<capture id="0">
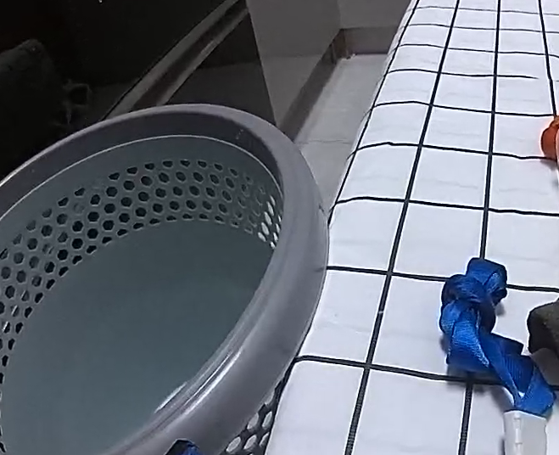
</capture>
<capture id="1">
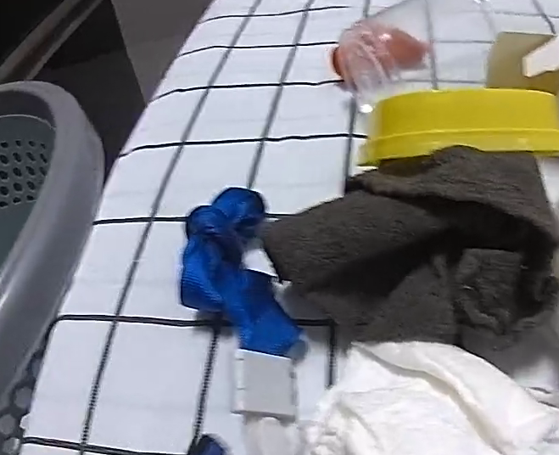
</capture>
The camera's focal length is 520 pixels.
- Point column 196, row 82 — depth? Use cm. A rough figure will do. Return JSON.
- {"estimate_cm": 28}
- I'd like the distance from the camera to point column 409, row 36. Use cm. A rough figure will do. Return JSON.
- {"estimate_cm": 20}
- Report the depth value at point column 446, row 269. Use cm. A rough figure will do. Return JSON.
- {"estimate_cm": 13}
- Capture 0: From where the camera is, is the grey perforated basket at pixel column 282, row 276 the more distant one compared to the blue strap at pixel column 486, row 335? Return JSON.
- {"estimate": true}
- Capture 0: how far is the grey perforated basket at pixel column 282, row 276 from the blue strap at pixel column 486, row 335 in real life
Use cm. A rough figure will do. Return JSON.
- {"estimate_cm": 8}
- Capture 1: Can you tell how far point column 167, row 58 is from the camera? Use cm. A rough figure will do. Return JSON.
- {"estimate_cm": 104}
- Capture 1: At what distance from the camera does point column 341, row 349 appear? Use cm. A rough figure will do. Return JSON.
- {"estimate_cm": 16}
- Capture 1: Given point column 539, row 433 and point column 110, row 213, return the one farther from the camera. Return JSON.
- {"estimate": "point column 110, row 213"}
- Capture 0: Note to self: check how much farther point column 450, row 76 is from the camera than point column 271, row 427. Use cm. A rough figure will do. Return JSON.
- {"estimate_cm": 15}
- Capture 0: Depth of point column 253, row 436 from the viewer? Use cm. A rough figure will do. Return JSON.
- {"estimate_cm": 19}
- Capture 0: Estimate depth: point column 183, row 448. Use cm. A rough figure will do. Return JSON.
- {"estimate_cm": 10}
